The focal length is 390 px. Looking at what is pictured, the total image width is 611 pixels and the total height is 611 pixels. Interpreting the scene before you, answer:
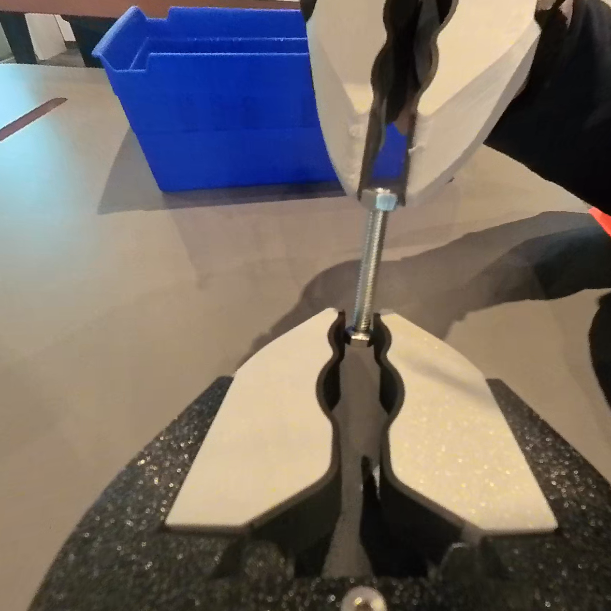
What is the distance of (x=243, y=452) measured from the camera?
0.08m

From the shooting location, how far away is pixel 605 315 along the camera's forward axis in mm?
234

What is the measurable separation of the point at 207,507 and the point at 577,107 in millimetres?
264

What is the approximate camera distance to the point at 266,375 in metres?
0.10

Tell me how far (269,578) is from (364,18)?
139 mm

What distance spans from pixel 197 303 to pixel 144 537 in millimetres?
207

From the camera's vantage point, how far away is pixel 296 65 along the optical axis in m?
0.31

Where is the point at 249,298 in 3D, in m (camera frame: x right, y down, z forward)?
(-0.034, -0.002, 0.264)

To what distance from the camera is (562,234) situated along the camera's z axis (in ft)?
1.01

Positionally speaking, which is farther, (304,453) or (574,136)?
(574,136)

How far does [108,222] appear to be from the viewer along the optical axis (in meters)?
0.34

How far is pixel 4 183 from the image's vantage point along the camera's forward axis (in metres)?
0.40

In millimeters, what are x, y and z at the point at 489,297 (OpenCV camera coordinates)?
(128, -5, 254)

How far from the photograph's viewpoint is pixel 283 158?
36.5cm

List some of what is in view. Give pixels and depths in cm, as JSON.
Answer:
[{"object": "bin", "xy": [217, 98], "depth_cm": 32.3}, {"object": "nut", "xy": [379, 199], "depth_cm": 10.7}, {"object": "desk", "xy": [46, 279], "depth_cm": 28.8}]

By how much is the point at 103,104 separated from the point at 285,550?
2.072ft
